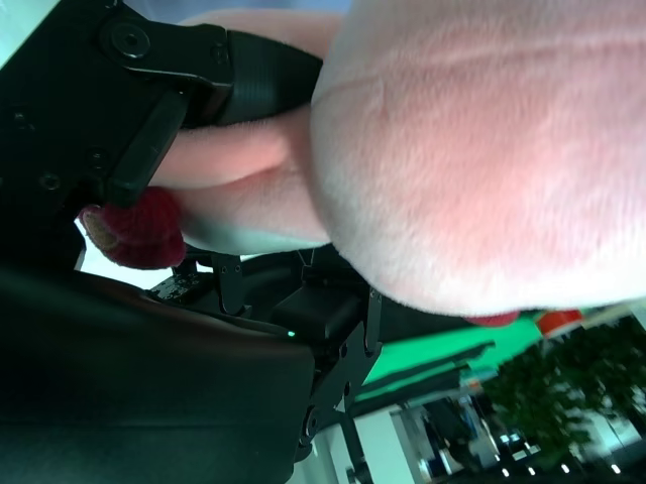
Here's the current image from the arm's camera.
The estimated depth of point 555,425 from the camera is 137.6 inches.
Seen from the camera, of point 225,217 and point 605,346 the further one is point 605,346.
Point 216,156 lies at roughly 3.0 inches from the camera.
The distance from point 446,165 to point 451,351 is 36.9 inches.
When point 446,165 and point 451,351 are compared by camera distance, the farther is point 451,351.
The camera is separated from point 562,431 by 136.8 inches.
A straight line from point 216,156 to point 555,425 would be 169.7 inches long.
